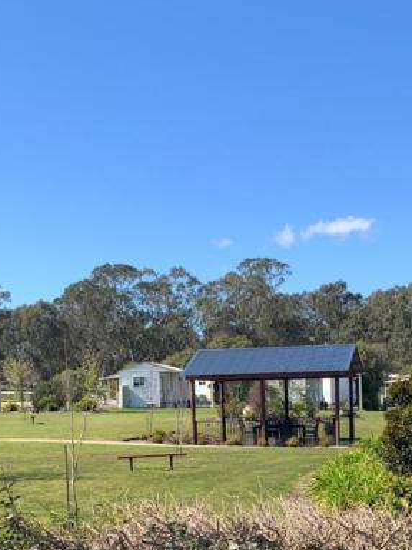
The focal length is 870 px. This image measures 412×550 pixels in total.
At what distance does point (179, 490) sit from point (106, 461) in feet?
22.0

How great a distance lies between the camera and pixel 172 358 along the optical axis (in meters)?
70.2

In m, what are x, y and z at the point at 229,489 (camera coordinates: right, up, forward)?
(0.41, -3.87, 15.44)

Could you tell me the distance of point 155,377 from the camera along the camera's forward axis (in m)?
61.7

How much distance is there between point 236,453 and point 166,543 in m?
19.6

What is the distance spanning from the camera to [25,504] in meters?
13.7

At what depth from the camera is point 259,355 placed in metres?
29.0

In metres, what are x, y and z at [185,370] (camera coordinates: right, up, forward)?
(-0.69, -3.22, 29.23)

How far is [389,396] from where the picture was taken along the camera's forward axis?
12424 millimetres

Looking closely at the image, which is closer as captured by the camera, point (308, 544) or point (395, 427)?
point (308, 544)

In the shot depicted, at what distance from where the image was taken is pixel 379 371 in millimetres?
55505

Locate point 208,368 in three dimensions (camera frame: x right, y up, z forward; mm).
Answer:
(71, -3101, 28585)

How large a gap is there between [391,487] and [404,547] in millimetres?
6766

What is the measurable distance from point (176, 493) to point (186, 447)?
39.0 ft

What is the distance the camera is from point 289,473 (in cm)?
1787

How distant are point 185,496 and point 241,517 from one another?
8.54 meters

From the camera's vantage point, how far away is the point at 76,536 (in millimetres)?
5135

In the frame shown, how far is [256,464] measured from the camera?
2010 centimetres

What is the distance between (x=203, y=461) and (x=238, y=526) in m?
16.9
